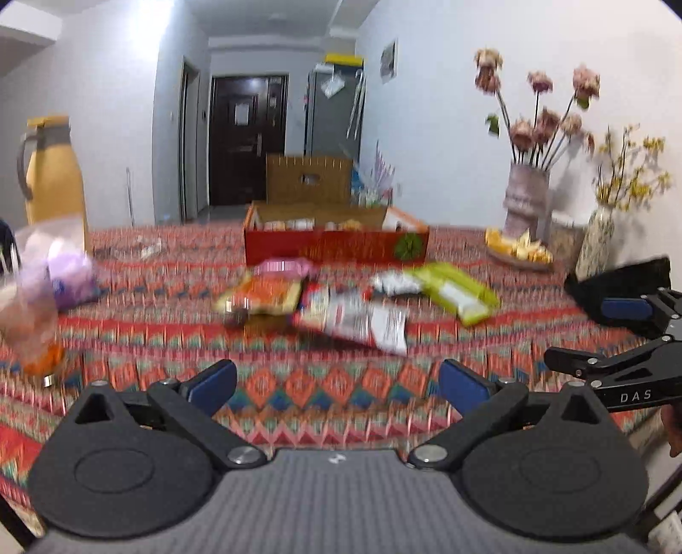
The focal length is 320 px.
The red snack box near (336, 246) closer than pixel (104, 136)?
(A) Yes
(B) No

A

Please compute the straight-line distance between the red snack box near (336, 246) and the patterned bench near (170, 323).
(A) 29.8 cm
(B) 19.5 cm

A

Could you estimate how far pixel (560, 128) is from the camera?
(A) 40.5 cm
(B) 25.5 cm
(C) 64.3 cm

C

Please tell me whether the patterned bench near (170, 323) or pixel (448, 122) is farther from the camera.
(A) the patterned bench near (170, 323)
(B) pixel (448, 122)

B

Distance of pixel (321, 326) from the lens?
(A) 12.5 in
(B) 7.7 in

A

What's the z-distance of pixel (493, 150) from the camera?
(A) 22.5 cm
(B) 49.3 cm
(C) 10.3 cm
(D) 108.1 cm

D

